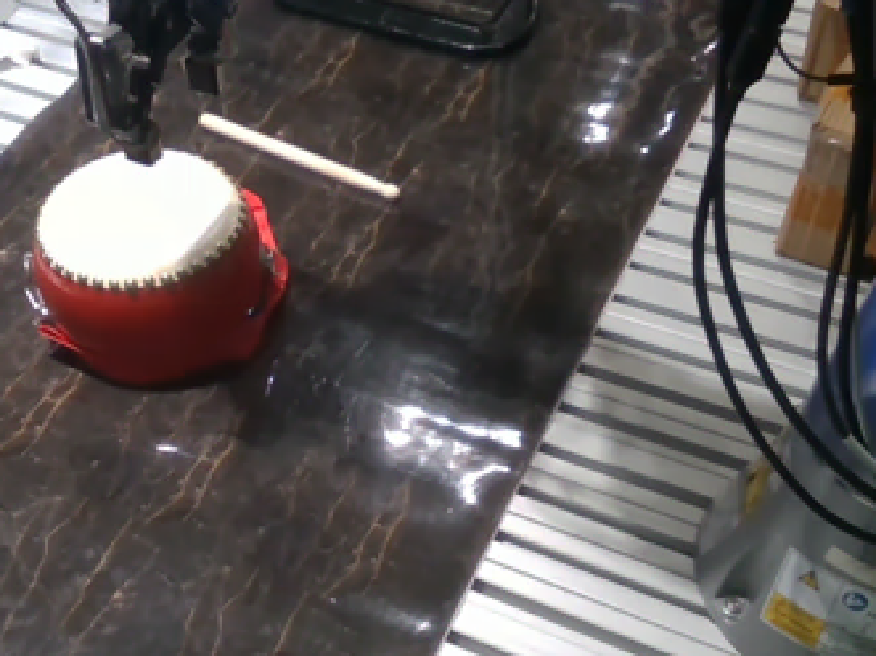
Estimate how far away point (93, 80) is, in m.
0.74
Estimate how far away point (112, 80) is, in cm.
73.9
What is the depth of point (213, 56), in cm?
84.3
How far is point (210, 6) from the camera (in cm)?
84.0
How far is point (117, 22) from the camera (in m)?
0.75
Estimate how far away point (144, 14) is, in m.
0.75
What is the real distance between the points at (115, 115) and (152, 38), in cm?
5.5
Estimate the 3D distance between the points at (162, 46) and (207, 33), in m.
0.06
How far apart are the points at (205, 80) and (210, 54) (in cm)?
2.5
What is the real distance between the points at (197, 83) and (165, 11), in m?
0.10
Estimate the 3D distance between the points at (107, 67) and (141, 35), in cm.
3.6
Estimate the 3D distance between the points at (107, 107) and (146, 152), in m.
0.05
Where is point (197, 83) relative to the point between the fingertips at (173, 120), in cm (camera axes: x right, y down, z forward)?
1.4, -3.2, 2.5
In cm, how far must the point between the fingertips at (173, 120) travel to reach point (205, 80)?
4.2
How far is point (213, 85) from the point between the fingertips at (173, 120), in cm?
4.3
